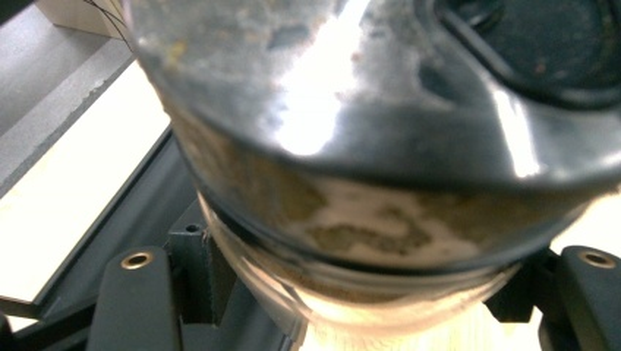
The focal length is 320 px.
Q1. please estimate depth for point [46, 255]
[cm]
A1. ~28.4 cm

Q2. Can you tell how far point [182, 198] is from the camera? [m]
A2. ~0.290 m

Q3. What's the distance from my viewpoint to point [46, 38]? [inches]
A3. ~67.2 in

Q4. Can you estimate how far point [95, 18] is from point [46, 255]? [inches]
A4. ~72.8 in

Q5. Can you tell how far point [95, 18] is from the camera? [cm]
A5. ~164.3 cm

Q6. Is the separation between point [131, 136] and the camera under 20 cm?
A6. No

